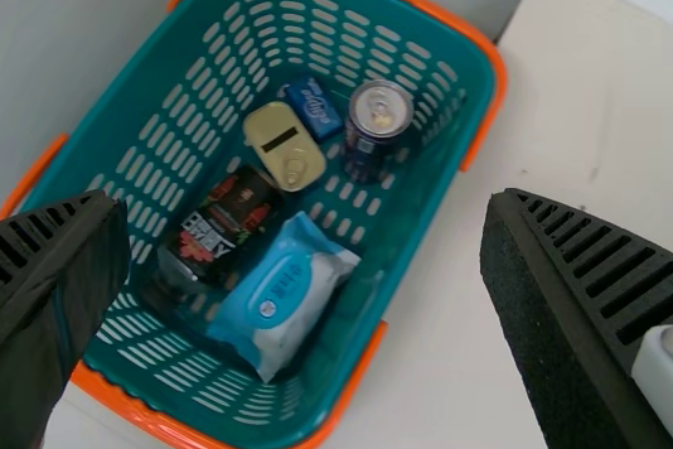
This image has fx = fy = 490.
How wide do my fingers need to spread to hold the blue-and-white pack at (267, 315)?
8 centimetres or so.

